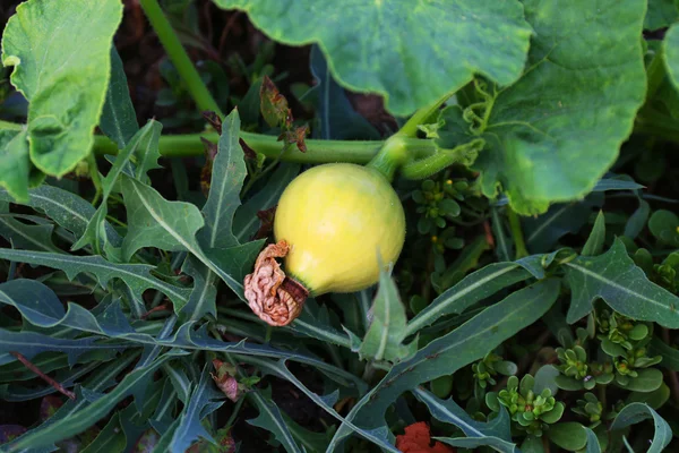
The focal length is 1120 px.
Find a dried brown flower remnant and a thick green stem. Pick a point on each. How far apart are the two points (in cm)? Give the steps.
Dried brown flower remnant: at (274, 288), depth ≈ 57.1 cm
Thick green stem: at (274, 148), depth ≈ 64.6 cm
Gap in the image plane ≈ 7.6 cm
Depth gap = 64.6 − 57.1 = 7.5 cm
Straight-line distance = √(gap in the image plane² + depth gap²) = √(7.6² + 7.5²) = 10.7 cm
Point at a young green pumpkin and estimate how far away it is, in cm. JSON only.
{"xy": [326, 239], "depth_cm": 57.0}
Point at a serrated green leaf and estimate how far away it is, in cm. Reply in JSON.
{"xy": [455, 351], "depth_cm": 60.7}
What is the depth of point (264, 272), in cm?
57.4
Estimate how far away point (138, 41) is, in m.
0.779
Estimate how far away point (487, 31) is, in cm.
54.2
